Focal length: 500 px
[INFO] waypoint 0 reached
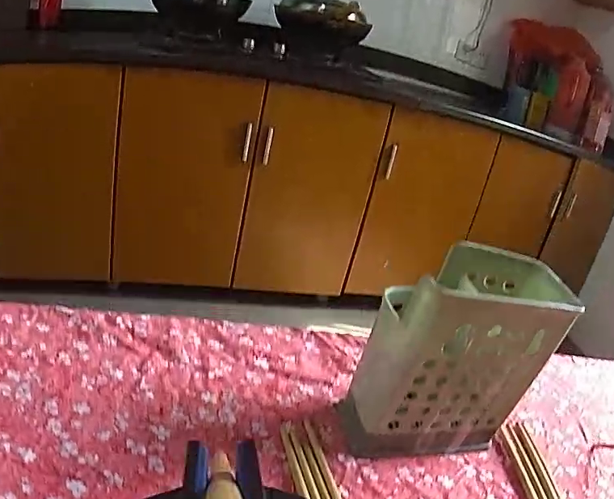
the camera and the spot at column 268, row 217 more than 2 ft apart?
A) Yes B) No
A
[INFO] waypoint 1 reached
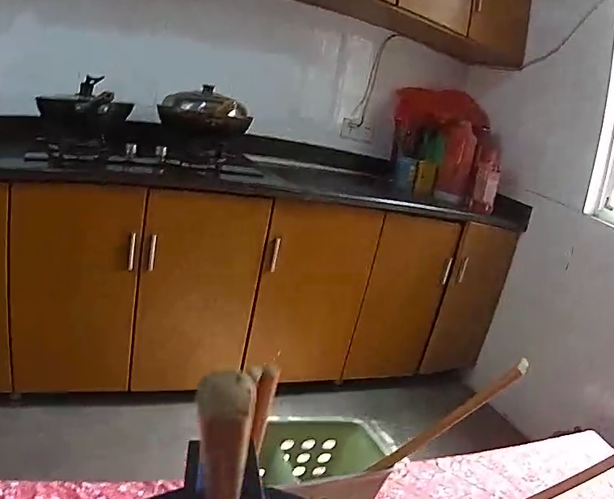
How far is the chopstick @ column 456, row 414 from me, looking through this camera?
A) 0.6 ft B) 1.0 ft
B
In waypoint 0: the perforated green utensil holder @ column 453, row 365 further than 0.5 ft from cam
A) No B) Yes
B
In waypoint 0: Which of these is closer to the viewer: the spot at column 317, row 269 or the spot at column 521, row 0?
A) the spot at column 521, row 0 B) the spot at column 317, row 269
B
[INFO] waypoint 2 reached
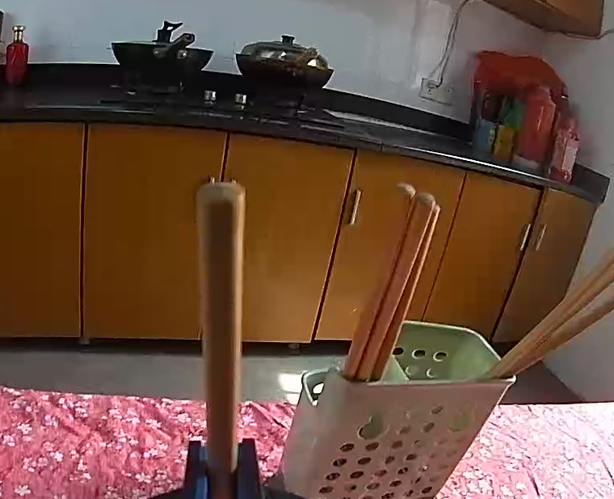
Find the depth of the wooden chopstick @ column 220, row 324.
0.3 ft
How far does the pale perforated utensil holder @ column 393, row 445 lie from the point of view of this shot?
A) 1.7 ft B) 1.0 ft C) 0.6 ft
B
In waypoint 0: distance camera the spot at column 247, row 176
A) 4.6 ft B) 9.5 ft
A
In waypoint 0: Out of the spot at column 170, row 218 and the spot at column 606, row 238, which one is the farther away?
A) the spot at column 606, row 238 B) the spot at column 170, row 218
A
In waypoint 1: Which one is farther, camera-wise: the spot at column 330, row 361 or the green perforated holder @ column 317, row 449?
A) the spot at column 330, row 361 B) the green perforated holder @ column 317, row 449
A
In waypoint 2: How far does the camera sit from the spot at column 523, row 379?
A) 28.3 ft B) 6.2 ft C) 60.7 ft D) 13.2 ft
B
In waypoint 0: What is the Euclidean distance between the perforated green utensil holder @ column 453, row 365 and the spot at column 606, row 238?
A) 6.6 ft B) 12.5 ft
A
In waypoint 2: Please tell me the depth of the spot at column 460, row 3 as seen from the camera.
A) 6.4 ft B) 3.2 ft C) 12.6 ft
A
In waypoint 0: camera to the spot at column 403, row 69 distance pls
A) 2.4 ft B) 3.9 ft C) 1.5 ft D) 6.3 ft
D
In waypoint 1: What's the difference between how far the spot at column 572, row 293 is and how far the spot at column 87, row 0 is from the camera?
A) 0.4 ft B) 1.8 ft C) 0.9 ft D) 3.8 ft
C
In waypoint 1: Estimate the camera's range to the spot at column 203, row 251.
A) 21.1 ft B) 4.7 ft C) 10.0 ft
B
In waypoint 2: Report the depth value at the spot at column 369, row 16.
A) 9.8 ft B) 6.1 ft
B
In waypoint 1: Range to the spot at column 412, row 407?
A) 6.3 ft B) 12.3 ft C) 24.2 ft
A
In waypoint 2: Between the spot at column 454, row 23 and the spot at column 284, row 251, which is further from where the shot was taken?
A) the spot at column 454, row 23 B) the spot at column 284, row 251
A
